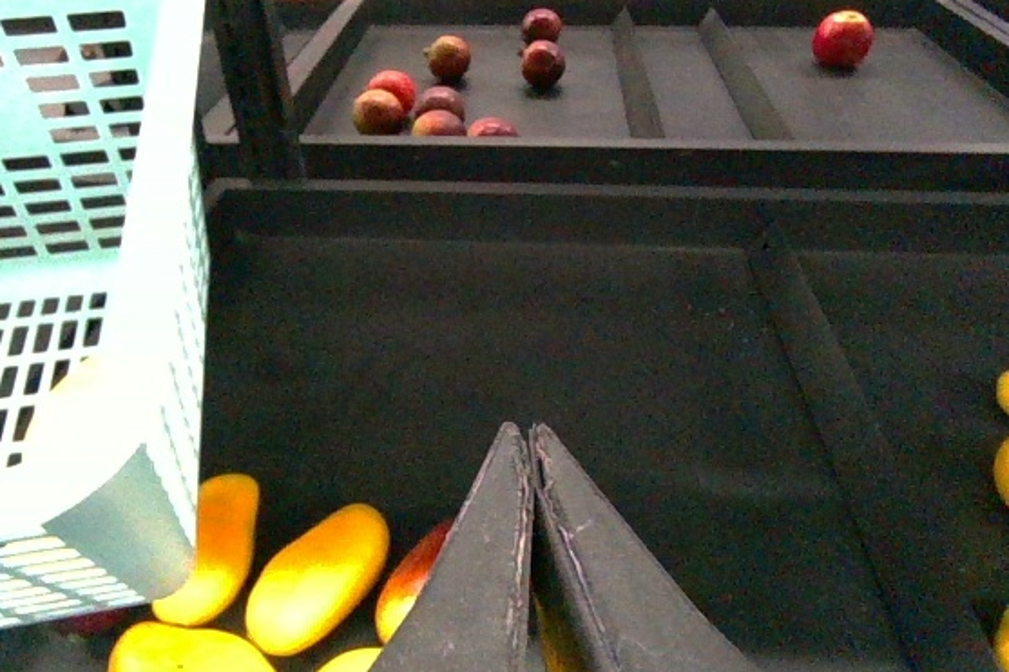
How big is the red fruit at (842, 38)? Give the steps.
Physical size ≈ 9.7 cm
Endpoints: (836, 65), (850, 10)
Apparent size = √((850 - 836)² + (65 - 10)²) = 57 px
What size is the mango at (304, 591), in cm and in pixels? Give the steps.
Physical size ≈ 11.8 cm
Endpoints: (254, 642), (381, 515)
Apparent size = √((381 - 254)² + (642 - 515)²) = 180 px
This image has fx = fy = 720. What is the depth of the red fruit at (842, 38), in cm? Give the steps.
Depth = focal length × physical size / apparent size = 720 × 9.7 / 57 = 122.5 cm
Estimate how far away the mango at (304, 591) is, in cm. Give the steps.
Depth = focal length × physical size / apparent size = 720 × 11.8 / 180 = 47.2 cm
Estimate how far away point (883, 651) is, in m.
0.471
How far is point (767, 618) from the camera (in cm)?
49.0
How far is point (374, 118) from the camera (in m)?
1.041
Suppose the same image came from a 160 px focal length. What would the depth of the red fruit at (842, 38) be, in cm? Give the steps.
Depth = focal length × physical size / apparent size = 160 × 9.7 / 57 = 27.2 cm
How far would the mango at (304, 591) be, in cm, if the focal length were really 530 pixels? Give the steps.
Depth = focal length × physical size / apparent size = 530 × 11.8 / 180 = 34.7 cm
